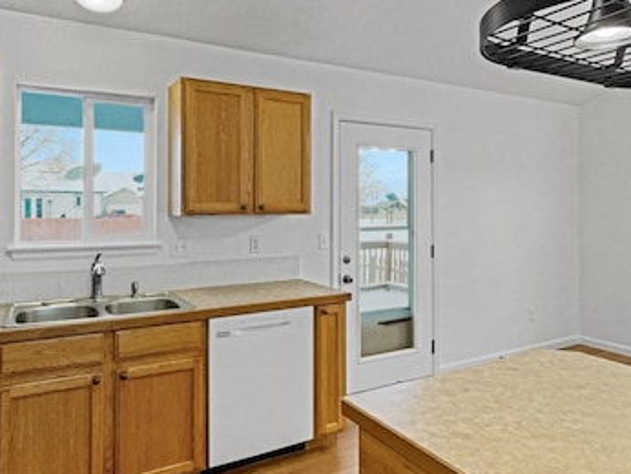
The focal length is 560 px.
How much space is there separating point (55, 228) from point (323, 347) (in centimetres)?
165

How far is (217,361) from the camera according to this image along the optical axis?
2.96 m

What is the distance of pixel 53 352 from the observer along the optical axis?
252 cm

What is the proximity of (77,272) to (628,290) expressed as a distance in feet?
15.4

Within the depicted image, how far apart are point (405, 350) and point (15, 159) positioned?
10.1 feet

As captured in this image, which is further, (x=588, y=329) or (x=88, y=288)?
(x=588, y=329)

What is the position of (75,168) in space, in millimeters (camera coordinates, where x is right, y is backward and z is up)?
(-1375, -3154, 401)

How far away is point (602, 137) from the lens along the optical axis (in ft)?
17.4

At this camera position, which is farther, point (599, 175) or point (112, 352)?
point (599, 175)

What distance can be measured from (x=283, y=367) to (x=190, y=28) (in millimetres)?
2025

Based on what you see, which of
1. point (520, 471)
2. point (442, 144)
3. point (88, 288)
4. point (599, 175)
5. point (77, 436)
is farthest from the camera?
point (599, 175)

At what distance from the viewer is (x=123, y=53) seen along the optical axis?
3143 mm

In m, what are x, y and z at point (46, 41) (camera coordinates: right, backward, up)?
(-1.48, -2.93, 1.08)

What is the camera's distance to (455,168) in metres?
4.66

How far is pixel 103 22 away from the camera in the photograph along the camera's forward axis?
303cm

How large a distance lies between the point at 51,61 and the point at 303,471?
2.61 metres

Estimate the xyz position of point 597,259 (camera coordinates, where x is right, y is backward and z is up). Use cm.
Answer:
(271, -551, -19)

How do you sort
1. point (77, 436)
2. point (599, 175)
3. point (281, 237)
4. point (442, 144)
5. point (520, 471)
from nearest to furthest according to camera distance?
point (520, 471) → point (77, 436) → point (281, 237) → point (442, 144) → point (599, 175)

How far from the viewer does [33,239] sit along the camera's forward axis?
10.0 feet

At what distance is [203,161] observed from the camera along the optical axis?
3.10m

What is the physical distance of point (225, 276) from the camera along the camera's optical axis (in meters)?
3.59

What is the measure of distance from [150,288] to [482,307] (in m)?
2.94

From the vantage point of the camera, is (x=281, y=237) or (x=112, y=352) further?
(x=281, y=237)
